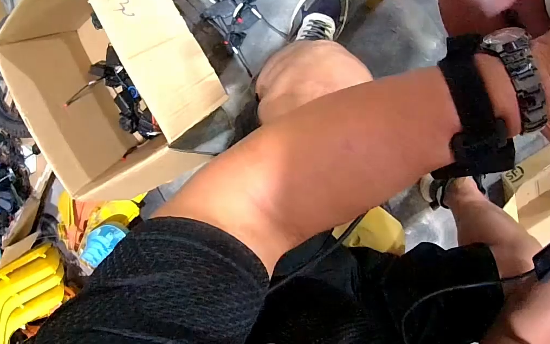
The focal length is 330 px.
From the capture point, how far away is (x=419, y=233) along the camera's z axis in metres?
0.873

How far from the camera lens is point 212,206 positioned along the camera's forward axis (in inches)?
7.50

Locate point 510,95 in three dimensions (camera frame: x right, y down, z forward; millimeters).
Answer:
(132, -36, 148)

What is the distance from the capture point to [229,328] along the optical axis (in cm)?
16.1

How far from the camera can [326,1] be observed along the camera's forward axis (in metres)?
0.591

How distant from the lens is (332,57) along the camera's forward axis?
10.35 inches

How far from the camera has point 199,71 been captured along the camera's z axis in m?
0.554

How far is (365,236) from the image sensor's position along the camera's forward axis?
0.528 metres

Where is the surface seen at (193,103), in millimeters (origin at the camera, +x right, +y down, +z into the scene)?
(-137, -114, 540)

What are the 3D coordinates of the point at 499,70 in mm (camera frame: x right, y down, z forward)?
(131, -52, 154)

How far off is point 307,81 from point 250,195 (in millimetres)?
108

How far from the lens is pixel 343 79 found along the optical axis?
24.9cm

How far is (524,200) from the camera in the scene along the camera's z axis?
0.752 m
